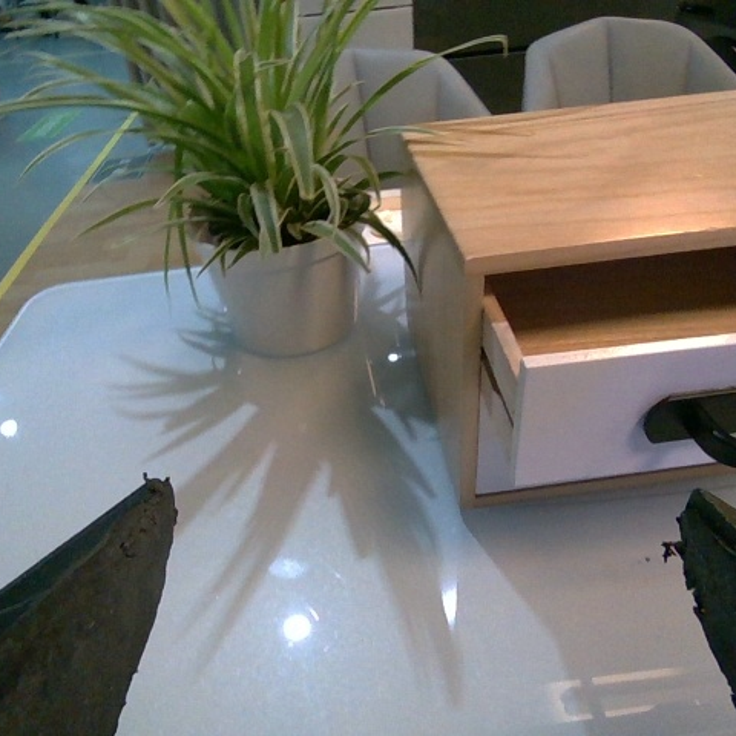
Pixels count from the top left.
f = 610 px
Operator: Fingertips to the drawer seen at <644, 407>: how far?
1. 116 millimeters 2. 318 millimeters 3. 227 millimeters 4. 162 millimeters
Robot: 3
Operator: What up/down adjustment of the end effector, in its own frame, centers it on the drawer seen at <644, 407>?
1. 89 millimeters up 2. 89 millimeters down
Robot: 2
